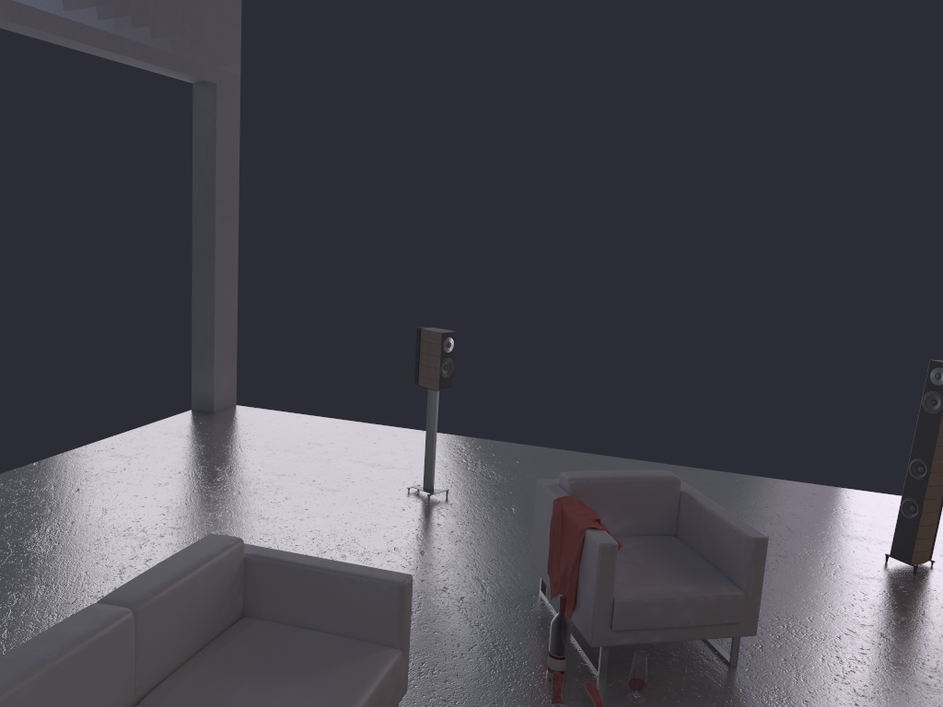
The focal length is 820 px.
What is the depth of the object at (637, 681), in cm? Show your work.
Edges: (640, 651), (635, 704)
Real span ≈ 25.9 cm
Span in pixels = sqrt((640 - 635)^2 + (704 - 651)^2) = 53 px
Distance = focal length * real span / span in pixels = 820 * 25.9 / 53 = 400.7 cm
